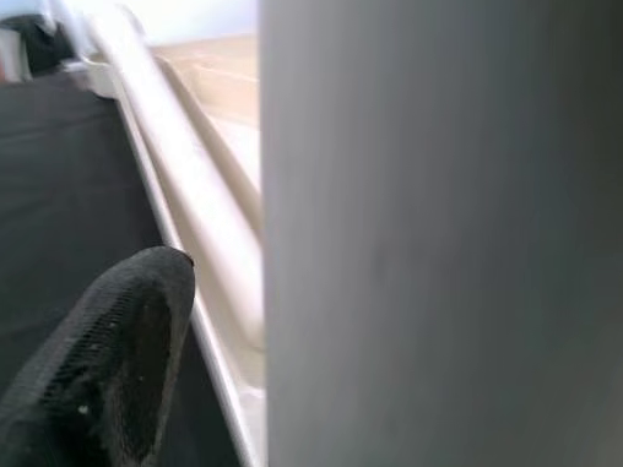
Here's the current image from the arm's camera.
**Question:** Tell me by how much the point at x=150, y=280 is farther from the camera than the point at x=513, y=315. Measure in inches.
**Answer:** 1.1 inches

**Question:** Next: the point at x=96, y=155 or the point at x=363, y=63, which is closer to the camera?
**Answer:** the point at x=363, y=63

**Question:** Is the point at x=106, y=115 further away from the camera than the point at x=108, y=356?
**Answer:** yep

